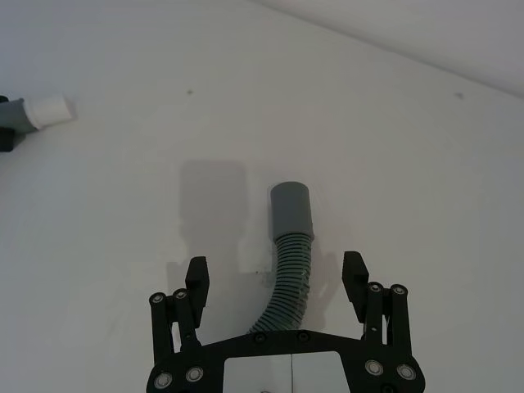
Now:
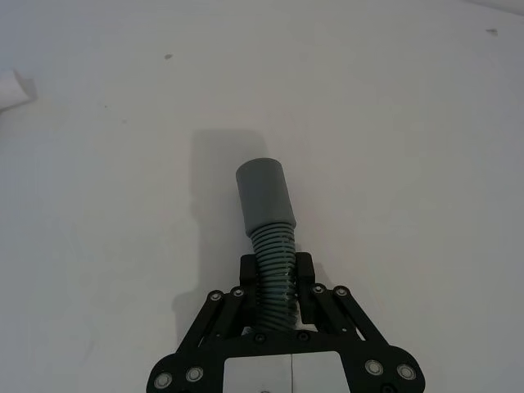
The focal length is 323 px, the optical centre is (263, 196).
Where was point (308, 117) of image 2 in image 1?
[304, 153]
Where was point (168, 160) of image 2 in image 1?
[186, 178]
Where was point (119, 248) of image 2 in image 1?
[141, 248]
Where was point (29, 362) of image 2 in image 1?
[61, 336]
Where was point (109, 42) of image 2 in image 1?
[141, 76]
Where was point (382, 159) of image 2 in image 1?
[363, 192]
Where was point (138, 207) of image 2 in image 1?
[159, 215]
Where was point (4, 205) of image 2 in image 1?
[44, 204]
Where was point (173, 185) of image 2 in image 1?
[189, 199]
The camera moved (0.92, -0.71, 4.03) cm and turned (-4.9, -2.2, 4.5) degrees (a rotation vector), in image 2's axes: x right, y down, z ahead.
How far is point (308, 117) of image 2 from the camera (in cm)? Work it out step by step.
Same point in image 1: (304, 153)
Lens distortion: small
With the camera's turn undone = (304, 153) rotated by (4.9, 2.2, -4.5) degrees = (313, 121)
Shift in x = 313 - 308 = 5 px, too small to triangulate
Estimated depth ~ 22.1 cm
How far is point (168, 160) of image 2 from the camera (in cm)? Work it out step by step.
Same point in image 1: (186, 178)
Lens distortion: small
With the camera's turn undone = (186, 178) rotated by (4.9, 2.2, -4.5) degrees = (196, 156)
Shift in x = 196 - 168 = 28 px
Pixels from centre = 196 - 263 = -67 px
Depth = (focal length * move right - pixels from centre * move ahead) / shift = (323 * 0.92 - (-67) * 4.03) / 28 = (297.16 - (-270.01)) / 28 = 567.17 / 28 = 20.3 cm
